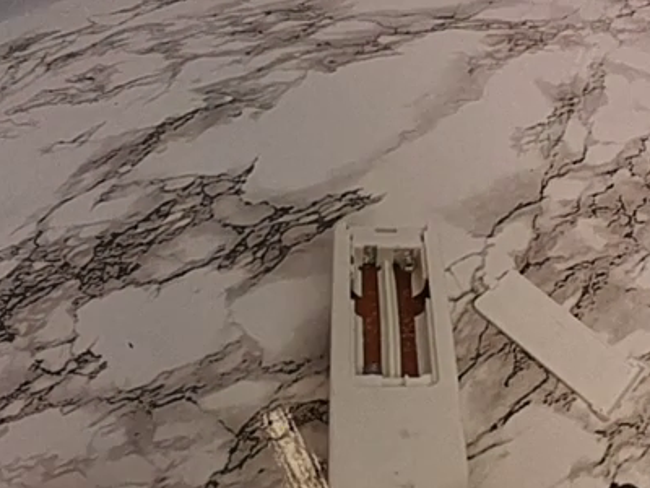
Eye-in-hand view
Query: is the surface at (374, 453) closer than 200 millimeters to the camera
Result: yes
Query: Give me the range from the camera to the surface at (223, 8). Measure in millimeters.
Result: 345 millimeters, roughly.
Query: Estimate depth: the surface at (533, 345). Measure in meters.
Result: Depth: 0.17 meters.
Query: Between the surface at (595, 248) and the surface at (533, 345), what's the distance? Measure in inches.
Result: 2 inches or so.
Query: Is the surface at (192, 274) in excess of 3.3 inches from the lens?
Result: yes
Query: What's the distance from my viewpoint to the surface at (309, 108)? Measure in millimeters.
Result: Around 263 millimeters.
